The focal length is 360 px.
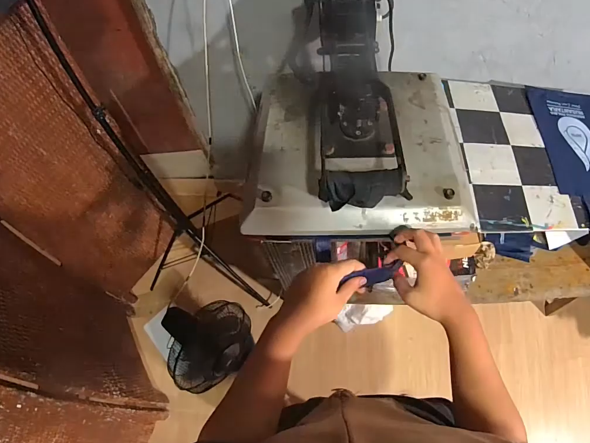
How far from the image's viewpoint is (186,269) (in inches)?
65.40

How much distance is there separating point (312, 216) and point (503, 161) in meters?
0.563

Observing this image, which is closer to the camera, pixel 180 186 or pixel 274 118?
pixel 274 118

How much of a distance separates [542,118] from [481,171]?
34.8cm

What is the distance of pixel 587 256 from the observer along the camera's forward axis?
106.8cm

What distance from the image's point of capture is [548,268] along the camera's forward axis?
1.090 meters

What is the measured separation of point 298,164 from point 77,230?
1019 millimetres

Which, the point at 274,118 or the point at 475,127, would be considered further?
the point at 475,127

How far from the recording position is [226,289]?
160.8cm

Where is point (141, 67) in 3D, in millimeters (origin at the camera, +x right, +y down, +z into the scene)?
(-611, -573, 1213)

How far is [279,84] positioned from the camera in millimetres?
722

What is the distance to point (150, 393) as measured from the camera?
125.0 centimetres

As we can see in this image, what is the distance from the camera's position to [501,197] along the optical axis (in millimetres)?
753

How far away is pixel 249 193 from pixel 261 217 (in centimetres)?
5.7

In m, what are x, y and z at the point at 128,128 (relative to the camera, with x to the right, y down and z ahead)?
(-0.846, -0.443, 1.628)

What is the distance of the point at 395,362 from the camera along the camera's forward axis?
136.7 centimetres

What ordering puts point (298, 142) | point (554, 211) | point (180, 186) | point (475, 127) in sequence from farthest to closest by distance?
point (180, 186) > point (475, 127) > point (554, 211) > point (298, 142)

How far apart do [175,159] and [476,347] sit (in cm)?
165.9

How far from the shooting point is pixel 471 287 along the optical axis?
1.091 m

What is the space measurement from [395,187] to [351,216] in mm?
98

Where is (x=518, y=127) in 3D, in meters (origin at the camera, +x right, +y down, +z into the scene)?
(0.625, -0.260, 0.847)

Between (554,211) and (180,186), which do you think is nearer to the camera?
(554,211)

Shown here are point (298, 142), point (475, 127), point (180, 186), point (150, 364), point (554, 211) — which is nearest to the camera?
point (298, 142)
